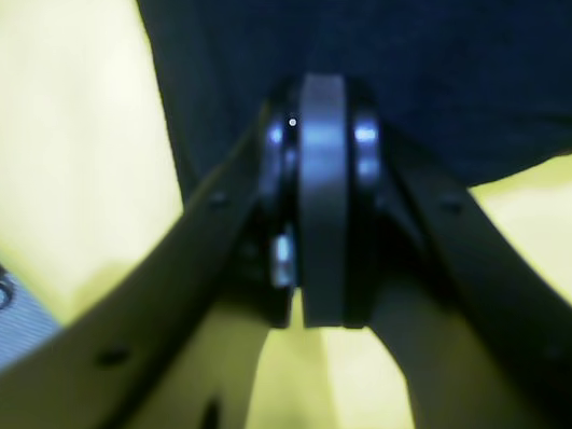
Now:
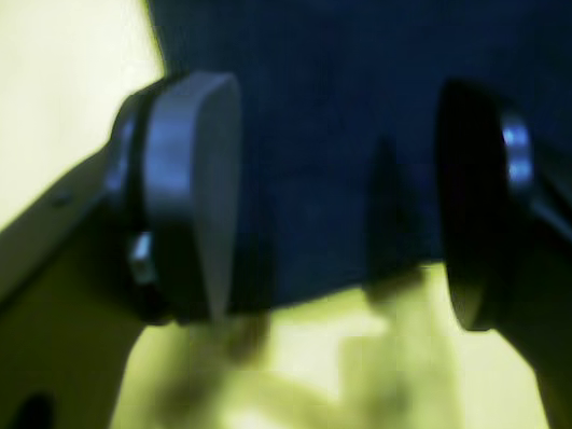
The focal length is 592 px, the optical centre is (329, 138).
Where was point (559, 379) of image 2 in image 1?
on the gripper
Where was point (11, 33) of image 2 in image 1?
[18, 24]
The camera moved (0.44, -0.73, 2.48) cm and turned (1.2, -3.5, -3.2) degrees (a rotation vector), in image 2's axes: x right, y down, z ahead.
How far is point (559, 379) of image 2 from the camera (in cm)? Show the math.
In image 1: it moves with the camera, so can't triangulate
Depth by eye ≈ 8.2 cm
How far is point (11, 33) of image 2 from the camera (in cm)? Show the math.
In image 1: (18, 24)
Lens distortion: small
With the camera's turn undone = (18, 24) rotated by (-1.2, 3.5, 3.2) degrees = (70, 24)
Disparity in x = 70 - 11 = 59 px
Pixels from centre = 70 - 329 = -259 px
Depth = (focal length · move right - pixels from centre · move ahead) / disparity = (592 · 0.44 - (-259) · 2.48) / 59 = (260.48 - (-642.32)) / 59 = 902.8 / 59 = 15.3 cm
